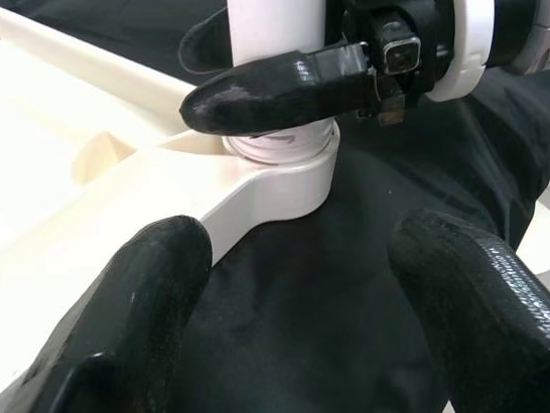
Report the point-to-point distance between the point at (63, 323) and the point at (137, 88). I need it in cm. Return JSON. -> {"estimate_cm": 18.0}
What distance separates the point at (261, 120) from the camera? I need it in cm. Return JSON. -> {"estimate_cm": 14.2}
How far away from the viewer does the point at (197, 179) sit? I need it in cm. Return JSON. -> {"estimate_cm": 16.8}
depth from camera for the point at (364, 209)
I need it in cm. Return JSON. -> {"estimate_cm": 19.3}
How far is the point at (311, 353) to the point at (197, 179)? I need it in cm. Return JSON. -> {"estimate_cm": 8.1}
